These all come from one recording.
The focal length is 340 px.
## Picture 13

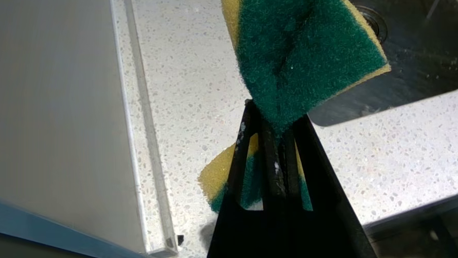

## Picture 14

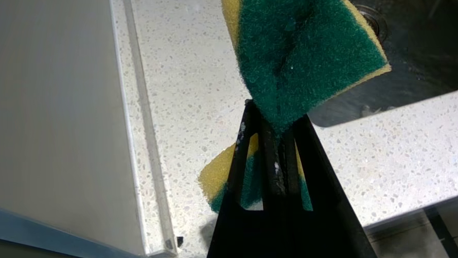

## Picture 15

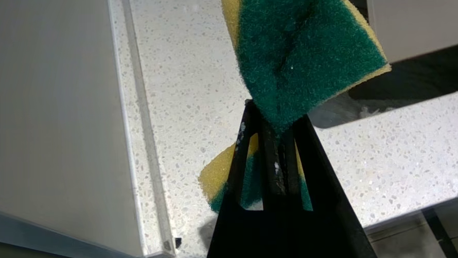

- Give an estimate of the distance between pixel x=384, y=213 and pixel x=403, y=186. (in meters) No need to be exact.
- about 0.03 m
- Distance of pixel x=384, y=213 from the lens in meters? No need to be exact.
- about 0.29 m
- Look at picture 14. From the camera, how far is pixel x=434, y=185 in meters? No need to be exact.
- about 0.30 m
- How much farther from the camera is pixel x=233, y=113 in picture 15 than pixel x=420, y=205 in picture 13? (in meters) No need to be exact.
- 0.06 m
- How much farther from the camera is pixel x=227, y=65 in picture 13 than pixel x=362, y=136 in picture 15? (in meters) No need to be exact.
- 0.06 m
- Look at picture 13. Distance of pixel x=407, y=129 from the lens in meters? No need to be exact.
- about 0.32 m
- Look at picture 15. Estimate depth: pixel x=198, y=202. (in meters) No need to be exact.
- about 0.31 m
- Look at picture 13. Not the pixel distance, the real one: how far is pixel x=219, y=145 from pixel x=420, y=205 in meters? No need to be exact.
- about 0.19 m
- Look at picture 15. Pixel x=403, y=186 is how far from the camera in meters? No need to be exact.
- about 0.30 m
